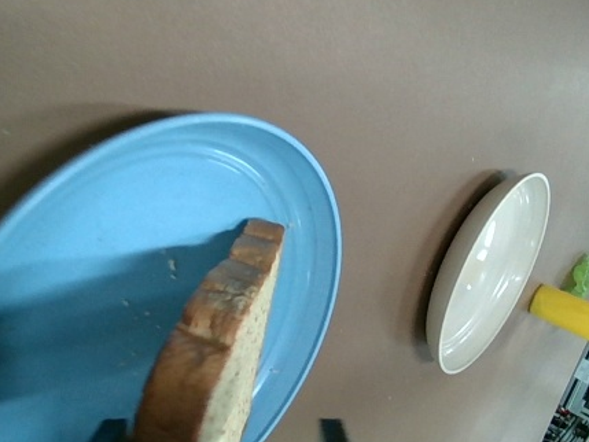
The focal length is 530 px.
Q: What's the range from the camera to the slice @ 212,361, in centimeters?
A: 14.3
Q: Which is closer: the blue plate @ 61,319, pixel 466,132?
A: blue plate @ 61,319
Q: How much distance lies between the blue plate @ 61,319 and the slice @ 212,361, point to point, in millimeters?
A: 77
